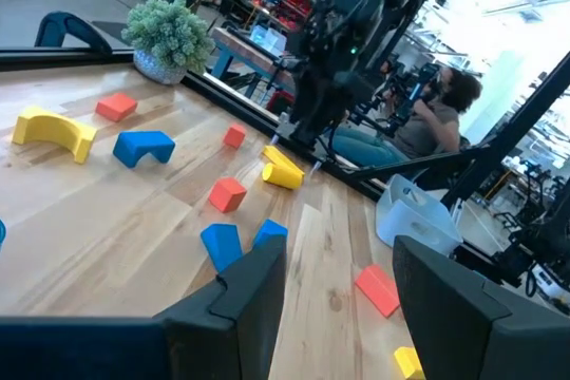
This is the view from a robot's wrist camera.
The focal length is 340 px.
If the blue block at x=137, y=143 drifted to the left in the image and the yellow arch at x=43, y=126 didn't move, would the two get closer horizontally?
Answer: Yes.
If the blue block at x=137, y=143 were pulled directly toward the yellow arch, would it move to the left or right in the image?
Answer: Left.
Rejecting the object shown lower in the frame, which of the red-orange cube at x=229, y=191 or the yellow arch would be chosen?
Answer: The yellow arch.
If you crop this photo a little at a time from the top edge, which of the yellow arch or the red-orange cube at x=229, y=191 gets cut off first?
Answer: The yellow arch.
